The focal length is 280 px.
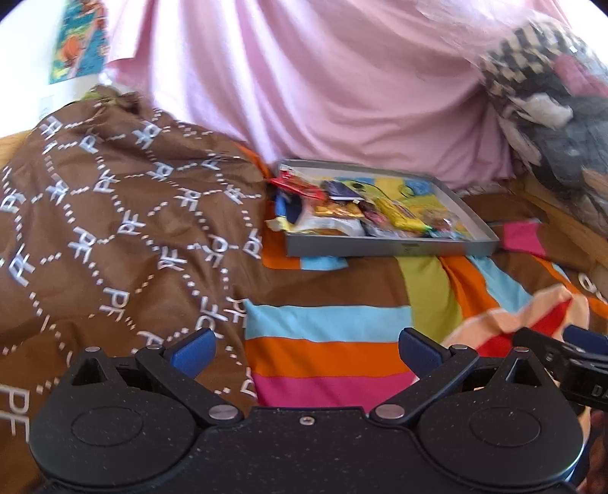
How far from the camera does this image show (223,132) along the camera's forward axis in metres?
0.466

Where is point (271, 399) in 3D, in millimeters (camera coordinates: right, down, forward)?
(-30, 117, 221)

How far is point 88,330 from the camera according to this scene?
16.8 cm

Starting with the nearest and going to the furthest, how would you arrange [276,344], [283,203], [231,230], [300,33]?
[276,344] → [231,230] → [283,203] → [300,33]

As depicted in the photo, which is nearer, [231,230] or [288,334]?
[288,334]

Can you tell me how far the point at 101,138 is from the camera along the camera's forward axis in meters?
0.248

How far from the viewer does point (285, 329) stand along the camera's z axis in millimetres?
279

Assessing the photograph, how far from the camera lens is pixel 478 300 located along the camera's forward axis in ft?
1.104

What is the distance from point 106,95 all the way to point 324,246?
1.372 feet

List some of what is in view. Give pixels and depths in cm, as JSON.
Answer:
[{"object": "shallow grey tray", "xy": [391, 249], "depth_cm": 36.4}, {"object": "brown patterned quilt", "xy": [106, 213], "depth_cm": 25.1}, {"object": "pink sheet", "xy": [323, 84], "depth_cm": 47.9}]

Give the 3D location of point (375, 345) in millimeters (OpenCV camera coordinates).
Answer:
(73, 91, 290)

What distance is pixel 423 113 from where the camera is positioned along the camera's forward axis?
19.90 inches

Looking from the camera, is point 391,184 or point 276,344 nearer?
point 276,344

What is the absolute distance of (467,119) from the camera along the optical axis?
550 mm

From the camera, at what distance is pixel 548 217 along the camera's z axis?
1.487 feet

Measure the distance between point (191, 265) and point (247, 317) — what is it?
7.8 cm

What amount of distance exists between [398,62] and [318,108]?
0.217 m

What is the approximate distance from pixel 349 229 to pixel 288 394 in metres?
0.217
